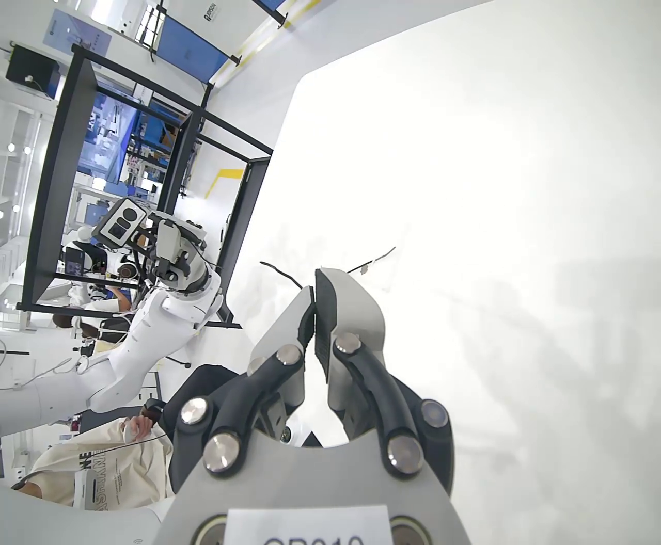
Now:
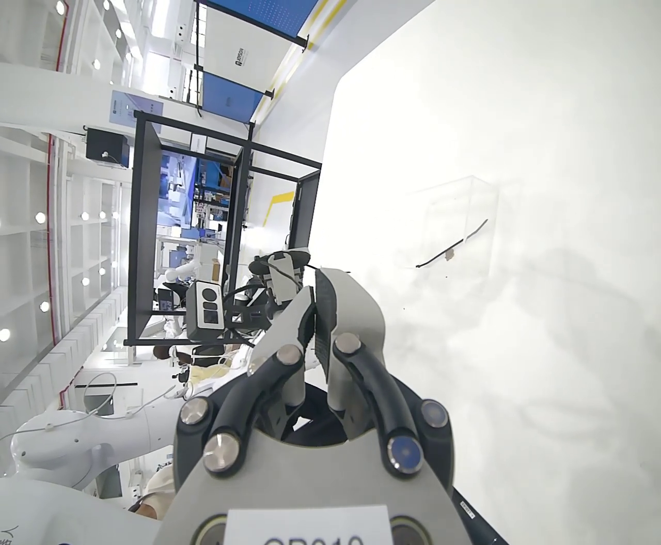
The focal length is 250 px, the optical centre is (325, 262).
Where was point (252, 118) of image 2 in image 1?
[211, 79]
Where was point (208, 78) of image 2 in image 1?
[170, 23]
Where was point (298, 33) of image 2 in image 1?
[277, 7]
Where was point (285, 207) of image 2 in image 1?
[231, 184]
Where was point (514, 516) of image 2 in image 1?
hidden
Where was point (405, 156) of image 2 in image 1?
[347, 170]
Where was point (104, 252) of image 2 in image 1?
[6, 192]
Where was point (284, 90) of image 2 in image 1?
[252, 60]
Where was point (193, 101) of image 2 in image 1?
[148, 42]
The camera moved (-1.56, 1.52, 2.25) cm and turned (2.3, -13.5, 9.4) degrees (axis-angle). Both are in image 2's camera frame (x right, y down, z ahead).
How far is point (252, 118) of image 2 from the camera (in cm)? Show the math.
In image 1: (211, 79)
Lens distortion: too large to triangulate
Depth by eye ≈ 440.6 cm
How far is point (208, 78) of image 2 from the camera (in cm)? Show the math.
In image 1: (170, 23)
Lens distortion: too large to triangulate
Depth by eye ≈ 353.4 cm
